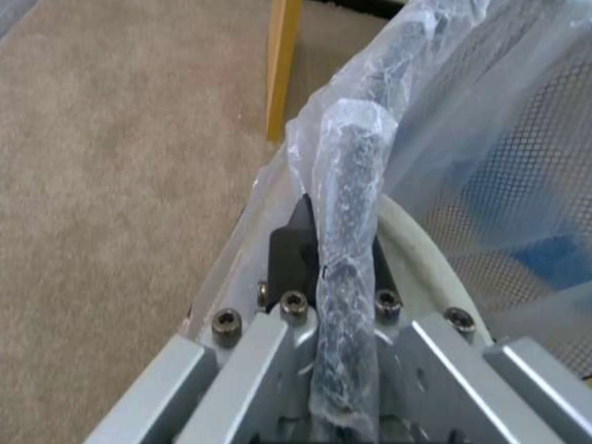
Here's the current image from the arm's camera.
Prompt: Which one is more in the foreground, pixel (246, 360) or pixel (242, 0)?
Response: pixel (246, 360)

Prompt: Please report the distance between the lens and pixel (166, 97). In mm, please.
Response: roughly 678 mm

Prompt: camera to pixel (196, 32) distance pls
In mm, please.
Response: roughly 858 mm

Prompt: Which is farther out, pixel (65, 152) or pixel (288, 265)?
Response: pixel (65, 152)

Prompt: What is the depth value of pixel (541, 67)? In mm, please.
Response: roughly 153 mm

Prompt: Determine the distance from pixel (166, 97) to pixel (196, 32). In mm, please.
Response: roughly 251 mm

